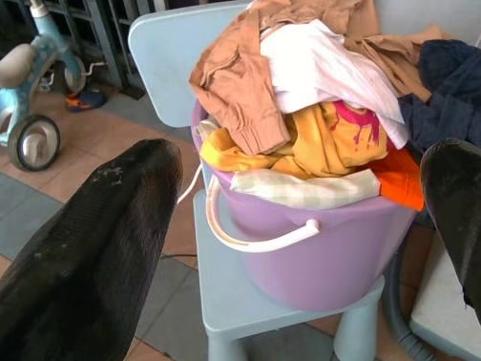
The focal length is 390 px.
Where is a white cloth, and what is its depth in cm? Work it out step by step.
Location: (315, 70)
Endpoints: (261, 54), (395, 96)
Apparent span = √((395 − 261)² + (96 − 54)²) = 140 px
True span ≈ 14.1 cm
Depth = focal length × true span / apparent span = 390 × 14.1 / 140 = 39.3 cm
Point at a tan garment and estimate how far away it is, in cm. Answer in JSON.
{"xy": [230, 81], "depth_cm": 41.7}
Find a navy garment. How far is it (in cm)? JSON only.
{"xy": [459, 111], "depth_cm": 36.5}
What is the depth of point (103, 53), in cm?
146.7
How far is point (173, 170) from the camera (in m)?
0.10
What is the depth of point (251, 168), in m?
0.39
